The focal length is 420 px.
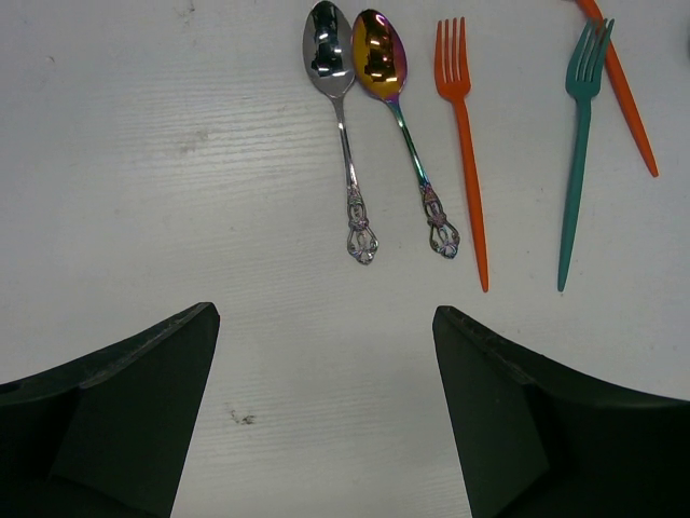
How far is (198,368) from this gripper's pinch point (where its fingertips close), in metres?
0.045

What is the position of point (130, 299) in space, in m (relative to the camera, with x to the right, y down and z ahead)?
(-0.138, 0.022, 0.277)

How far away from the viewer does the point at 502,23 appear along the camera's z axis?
10.94 inches

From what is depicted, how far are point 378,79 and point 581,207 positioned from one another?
0.163m

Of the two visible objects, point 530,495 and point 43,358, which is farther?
point 43,358

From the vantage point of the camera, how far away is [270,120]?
27.5 centimetres

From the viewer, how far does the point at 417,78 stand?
277mm

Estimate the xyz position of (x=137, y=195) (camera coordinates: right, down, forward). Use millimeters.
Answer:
(-133, -46, 273)

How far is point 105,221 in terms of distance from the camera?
0.897 ft

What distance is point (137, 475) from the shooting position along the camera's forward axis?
0.305ft

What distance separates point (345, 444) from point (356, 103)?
23.0cm

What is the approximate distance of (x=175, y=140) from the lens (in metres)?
0.273

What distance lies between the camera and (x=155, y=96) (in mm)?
271

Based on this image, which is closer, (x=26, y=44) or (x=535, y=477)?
(x=535, y=477)

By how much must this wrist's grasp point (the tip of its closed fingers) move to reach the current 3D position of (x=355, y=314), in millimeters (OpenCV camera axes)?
(15, 16, 135)

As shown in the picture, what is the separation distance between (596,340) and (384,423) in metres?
0.159

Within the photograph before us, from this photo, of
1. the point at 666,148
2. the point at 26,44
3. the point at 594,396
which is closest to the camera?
the point at 594,396

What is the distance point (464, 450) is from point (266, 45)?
0.861 feet

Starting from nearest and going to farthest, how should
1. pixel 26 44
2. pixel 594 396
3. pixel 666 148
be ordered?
pixel 594 396, pixel 26 44, pixel 666 148

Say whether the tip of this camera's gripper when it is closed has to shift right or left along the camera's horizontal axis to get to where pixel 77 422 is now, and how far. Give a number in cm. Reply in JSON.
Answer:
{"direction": "left", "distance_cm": 4.0}

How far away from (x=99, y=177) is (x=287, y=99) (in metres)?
0.132

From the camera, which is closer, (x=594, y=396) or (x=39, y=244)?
(x=594, y=396)

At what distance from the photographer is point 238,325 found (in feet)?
0.922

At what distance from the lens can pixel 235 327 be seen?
28.1 centimetres

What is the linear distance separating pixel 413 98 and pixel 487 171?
0.069 meters

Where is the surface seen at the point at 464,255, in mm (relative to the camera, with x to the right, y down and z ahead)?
(84, -7, 285)

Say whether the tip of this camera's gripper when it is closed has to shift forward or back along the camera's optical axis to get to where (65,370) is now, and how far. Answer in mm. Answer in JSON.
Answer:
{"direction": "back", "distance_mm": 64}
